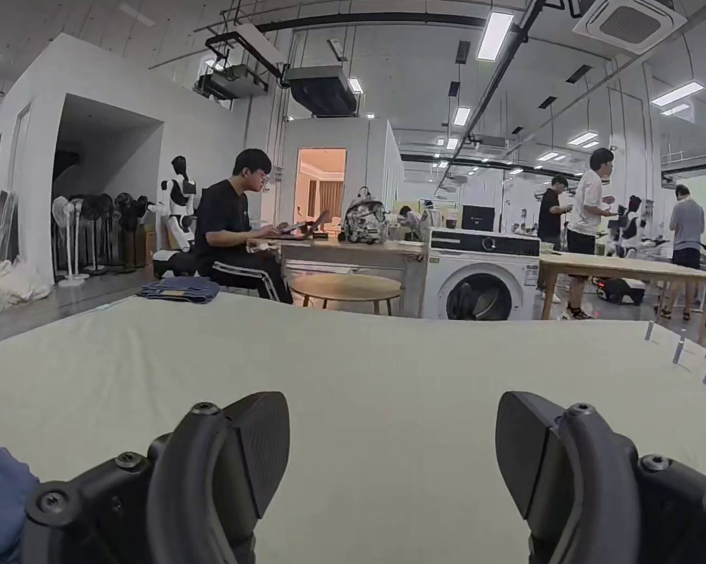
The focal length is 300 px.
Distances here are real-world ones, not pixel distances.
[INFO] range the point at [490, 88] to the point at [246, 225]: 5.6 m
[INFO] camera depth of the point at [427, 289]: 1.5 m
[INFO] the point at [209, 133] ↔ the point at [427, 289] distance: 5.5 m
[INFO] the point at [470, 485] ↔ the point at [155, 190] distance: 5.3 m
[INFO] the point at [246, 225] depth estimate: 1.8 m
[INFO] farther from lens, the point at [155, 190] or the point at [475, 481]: The point at [155, 190]
